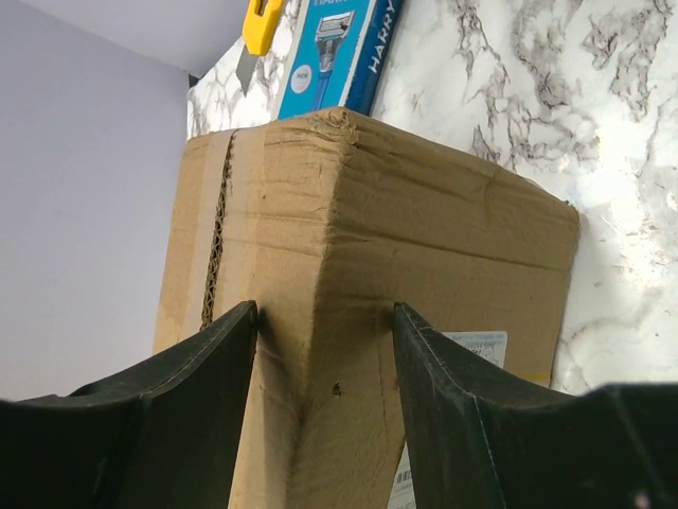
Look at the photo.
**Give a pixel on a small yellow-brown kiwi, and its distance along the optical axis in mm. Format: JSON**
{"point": null, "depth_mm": null}

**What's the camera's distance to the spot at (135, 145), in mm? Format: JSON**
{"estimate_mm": 635}

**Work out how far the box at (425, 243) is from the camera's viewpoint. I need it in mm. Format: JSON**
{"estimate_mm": 150}

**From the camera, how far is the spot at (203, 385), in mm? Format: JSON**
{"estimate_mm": 91}

